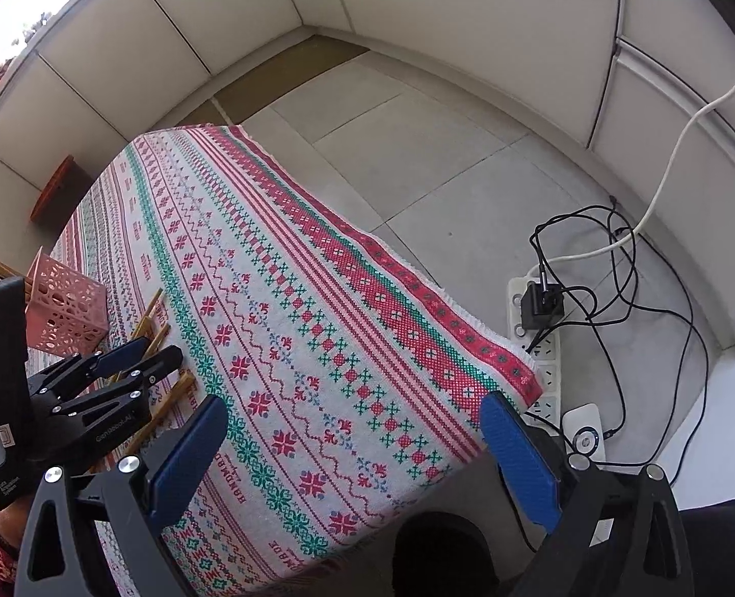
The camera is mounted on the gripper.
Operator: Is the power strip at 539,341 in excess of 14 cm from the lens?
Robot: Yes
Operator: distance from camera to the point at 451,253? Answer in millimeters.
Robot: 462
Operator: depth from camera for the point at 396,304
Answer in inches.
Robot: 7.1
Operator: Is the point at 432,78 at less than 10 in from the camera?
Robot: No
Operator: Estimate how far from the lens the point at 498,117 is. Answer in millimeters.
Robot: 543
